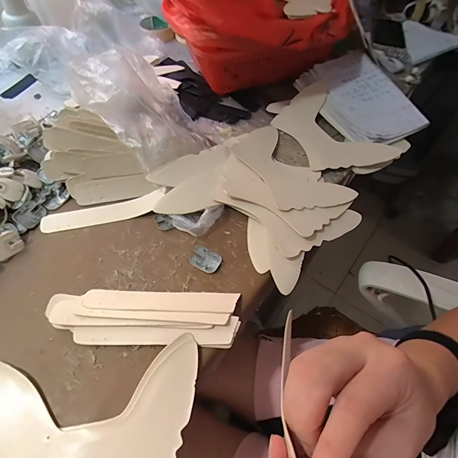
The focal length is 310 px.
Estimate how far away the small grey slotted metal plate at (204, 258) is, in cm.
42.1
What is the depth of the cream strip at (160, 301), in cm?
38.1
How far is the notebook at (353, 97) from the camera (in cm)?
59.9
